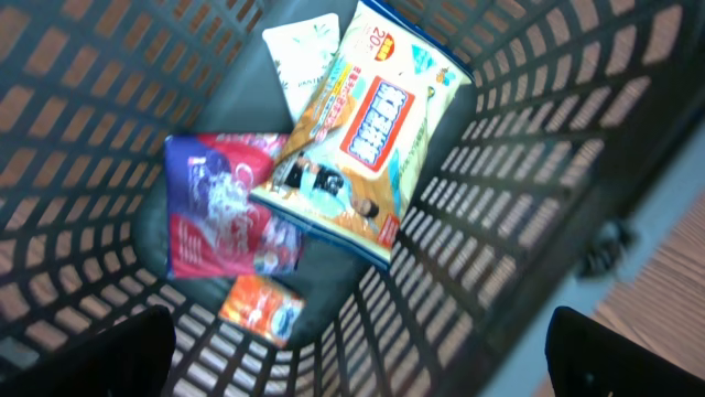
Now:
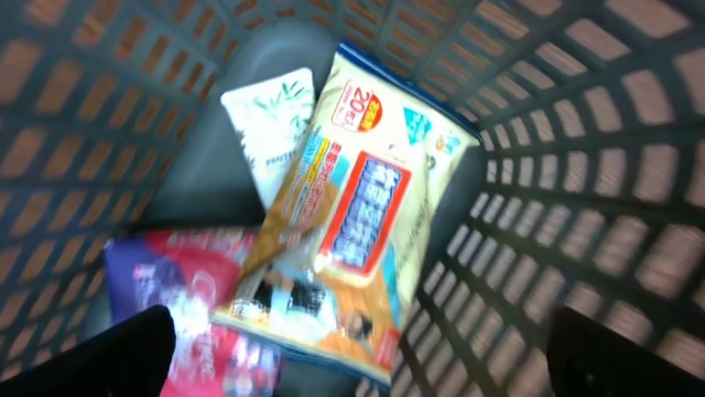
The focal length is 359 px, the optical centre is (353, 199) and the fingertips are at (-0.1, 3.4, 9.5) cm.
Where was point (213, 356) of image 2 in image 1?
[247, 233]
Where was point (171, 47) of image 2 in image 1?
out of view
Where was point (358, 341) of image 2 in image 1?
[366, 222]
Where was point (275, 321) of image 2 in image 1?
[302, 198]
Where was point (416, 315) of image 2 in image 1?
[413, 217]
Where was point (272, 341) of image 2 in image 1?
[297, 215]
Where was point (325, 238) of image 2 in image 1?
[345, 137]
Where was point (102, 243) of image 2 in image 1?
[164, 137]
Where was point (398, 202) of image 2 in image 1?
[403, 117]
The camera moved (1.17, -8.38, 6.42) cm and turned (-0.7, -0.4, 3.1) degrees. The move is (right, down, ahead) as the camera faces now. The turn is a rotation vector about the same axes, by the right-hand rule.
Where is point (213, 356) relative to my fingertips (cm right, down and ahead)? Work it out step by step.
In image 1: (247, 233)
Lens distortion: small
Corrected for the turn = (247, 233) rotated by (0.7, 0.4, -3.1) degrees = (252, 234)
Parallax in y = 234 - 356 = -122 px
Pixels from centre = 234 - 199 = 35 px
Depth = (focal length · move down - pixels from centre · move ahead) / parallax = (359 · (-8.38) - 35 · 6.42) / (-122) = (-3008.42 - 224.7) / (-122) = -3233.12 / (-122) = 26.5 cm
Right of the camera ≈ -10.5 cm
Down from the camera ≈ 11.8 cm
Offset = (right, down, depth) - fingertips = (-10.5, 11.8, 26.5) - (-0.1, 3.4, 9.5) = (-10.4, 8.4, 17.0) cm
Between the fingers? no
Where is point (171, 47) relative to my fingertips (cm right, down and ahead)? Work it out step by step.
In image 1: out of view, so can't triangulate
Depth by eye ≈ 19.6 cm
Right of the camera ≈ -10.1 cm
Down from the camera ≈ -8.4 cm
Offset = (right, down, depth) - fingertips = (-10.1, -8.4, 19.6) - (-0.1, 3.4, 9.5) = (-10.0, -11.8, 10.1) cm
Between the fingers? no
